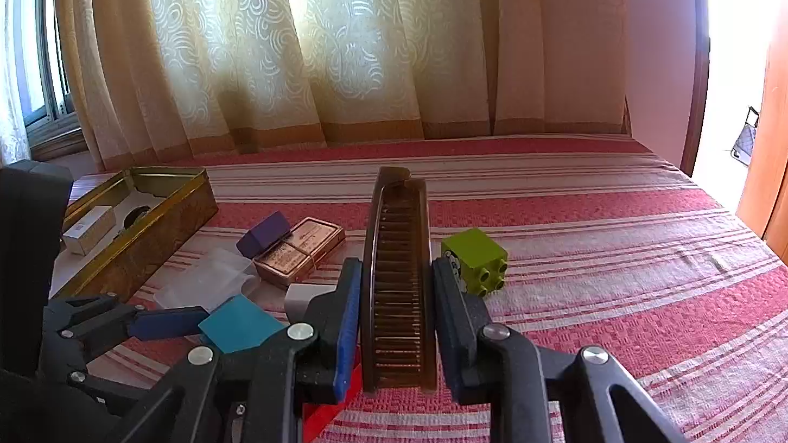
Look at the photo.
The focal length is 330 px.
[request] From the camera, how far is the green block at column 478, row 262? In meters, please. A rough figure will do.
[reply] Around 0.20 meters.
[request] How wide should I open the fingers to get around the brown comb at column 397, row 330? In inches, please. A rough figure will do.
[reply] Around 1 inch.
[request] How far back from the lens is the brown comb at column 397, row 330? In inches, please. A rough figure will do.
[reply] Around 4 inches.
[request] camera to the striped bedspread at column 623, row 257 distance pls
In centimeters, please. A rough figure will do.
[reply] Around 23 centimeters.
